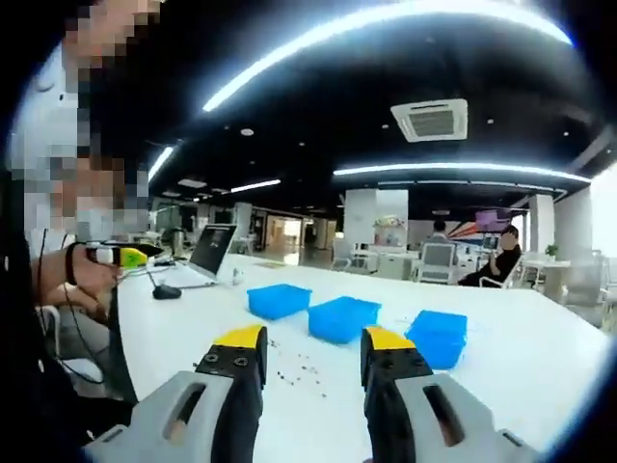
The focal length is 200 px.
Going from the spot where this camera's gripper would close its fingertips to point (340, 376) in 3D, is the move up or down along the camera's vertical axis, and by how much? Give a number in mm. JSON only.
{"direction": "down", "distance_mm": 170}

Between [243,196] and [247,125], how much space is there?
2.352 metres

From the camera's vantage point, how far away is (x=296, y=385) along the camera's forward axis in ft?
0.763

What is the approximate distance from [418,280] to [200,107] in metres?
3.890

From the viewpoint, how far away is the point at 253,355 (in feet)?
0.234

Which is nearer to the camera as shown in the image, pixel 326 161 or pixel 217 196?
pixel 326 161

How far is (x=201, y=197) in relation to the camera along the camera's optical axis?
15.658ft

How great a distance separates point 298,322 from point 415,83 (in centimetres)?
234.7

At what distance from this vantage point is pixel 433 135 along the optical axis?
2172 millimetres

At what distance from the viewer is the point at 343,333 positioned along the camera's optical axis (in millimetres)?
368

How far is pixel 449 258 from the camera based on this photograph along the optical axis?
2199 mm

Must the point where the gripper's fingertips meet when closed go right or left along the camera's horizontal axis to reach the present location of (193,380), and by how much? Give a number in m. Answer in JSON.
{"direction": "left", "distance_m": 0.052}

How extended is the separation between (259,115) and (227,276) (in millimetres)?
2533

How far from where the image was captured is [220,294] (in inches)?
24.16

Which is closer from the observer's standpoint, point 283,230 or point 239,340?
point 239,340

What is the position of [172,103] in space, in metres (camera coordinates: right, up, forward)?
(-2.023, 1.857, 1.952)

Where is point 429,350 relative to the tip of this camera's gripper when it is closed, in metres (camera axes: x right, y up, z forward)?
(0.190, -0.148, 0.138)

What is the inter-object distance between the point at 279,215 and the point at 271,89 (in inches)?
129.03

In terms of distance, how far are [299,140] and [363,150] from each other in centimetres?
115.2

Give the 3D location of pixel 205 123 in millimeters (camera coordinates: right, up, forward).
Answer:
(-1751, 1782, 2652)

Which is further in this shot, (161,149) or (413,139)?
(161,149)

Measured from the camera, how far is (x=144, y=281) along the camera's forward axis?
564 millimetres

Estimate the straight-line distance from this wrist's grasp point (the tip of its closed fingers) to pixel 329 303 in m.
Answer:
0.391

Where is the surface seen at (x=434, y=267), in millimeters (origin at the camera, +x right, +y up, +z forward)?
(1586, -455, 2302)

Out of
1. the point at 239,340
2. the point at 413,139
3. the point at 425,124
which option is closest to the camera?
the point at 239,340

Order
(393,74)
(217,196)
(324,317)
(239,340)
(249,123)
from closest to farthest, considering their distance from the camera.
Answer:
(239,340), (324,317), (393,74), (249,123), (217,196)

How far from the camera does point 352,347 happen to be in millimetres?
354
